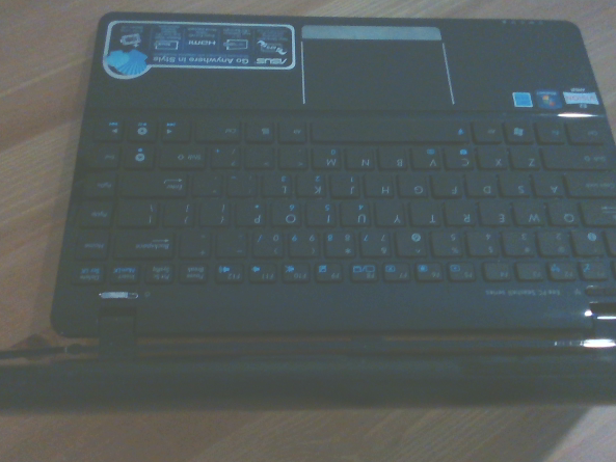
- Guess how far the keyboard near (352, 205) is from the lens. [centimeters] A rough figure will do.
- It's about 32 cm away.
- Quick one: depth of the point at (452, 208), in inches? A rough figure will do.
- Its depth is about 13 in.
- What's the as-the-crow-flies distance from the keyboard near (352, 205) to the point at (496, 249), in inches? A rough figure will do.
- Roughly 3 in in a straight line.
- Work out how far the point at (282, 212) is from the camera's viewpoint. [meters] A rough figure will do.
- The point at (282, 212) sits about 0.32 m away.
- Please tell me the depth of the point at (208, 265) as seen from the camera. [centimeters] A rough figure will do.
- The camera is 30 cm from the point at (208, 265).
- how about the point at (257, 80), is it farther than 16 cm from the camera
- yes
